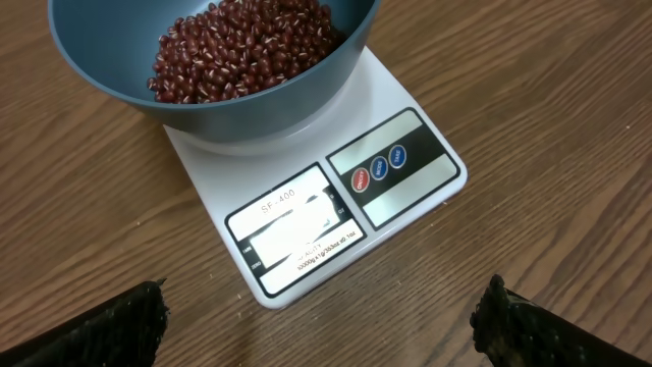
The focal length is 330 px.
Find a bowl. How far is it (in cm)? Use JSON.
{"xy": [107, 32], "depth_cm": 18.7}
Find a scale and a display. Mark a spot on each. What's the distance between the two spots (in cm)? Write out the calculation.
Scale: pixel (311, 192), depth ≈ 20.4 cm
Display: pixel (295, 227), depth ≈ 19.8 cm
Difference in the image plane ≈ 2.3 cm
Depth difference = 20.4 − 19.8 = 0.6 cm
Total distance = √(difference in the image plane² + depth difference²) = √(2.3² + 0.6²) = 2.4 cm
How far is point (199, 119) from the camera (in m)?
0.14
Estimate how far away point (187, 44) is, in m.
0.20
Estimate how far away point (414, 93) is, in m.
0.25
